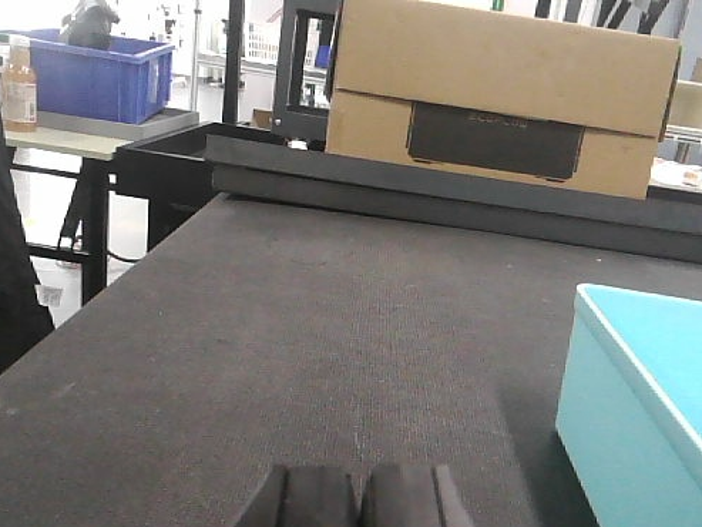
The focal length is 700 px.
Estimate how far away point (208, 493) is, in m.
0.369
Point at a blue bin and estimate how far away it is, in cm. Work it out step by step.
Position in the image: (123, 81)
Opposite edges: (71, 114), (79, 47)
Apparent span = sqrt((79 - 71)^2 + (114 - 47)^2) = 67 px
Physical span ≈ 14.0 cm
Distance = focal length * physical span / apparent span = 700 * 14.0 / 67 = 146.3 cm
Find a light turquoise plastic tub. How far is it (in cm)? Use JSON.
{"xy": [664, 480], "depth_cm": 30.6}
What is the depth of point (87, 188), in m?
1.417
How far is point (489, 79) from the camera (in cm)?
95.6
